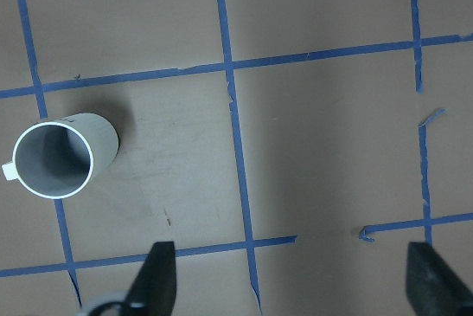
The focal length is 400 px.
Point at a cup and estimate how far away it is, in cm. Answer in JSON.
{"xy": [60, 153], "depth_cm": 50.7}
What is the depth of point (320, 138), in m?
0.522
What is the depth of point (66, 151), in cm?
51.5
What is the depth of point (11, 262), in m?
0.533
